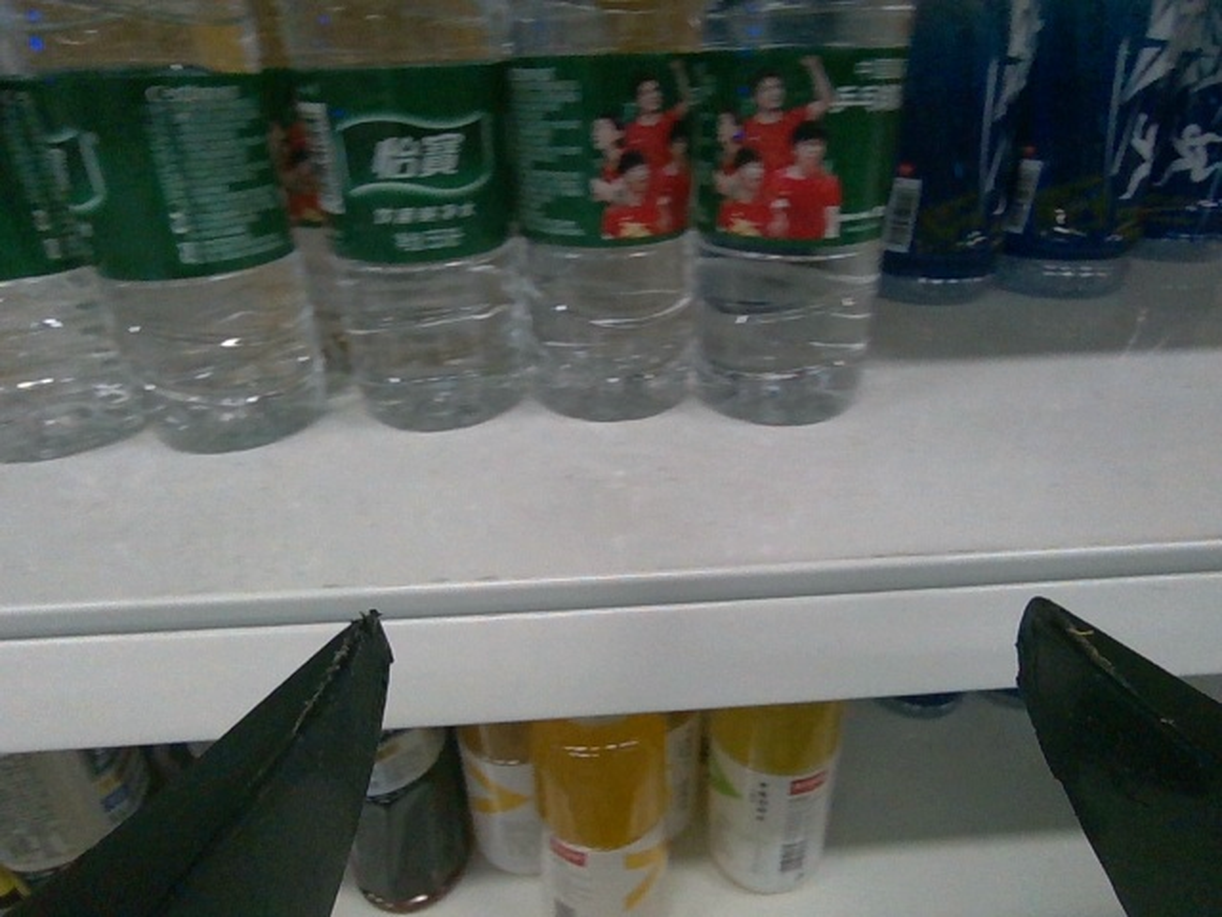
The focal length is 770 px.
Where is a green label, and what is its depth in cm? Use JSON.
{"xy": [405, 138], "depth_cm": 21.5}
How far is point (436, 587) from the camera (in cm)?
19.6
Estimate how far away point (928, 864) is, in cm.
44.7
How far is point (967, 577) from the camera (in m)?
0.207
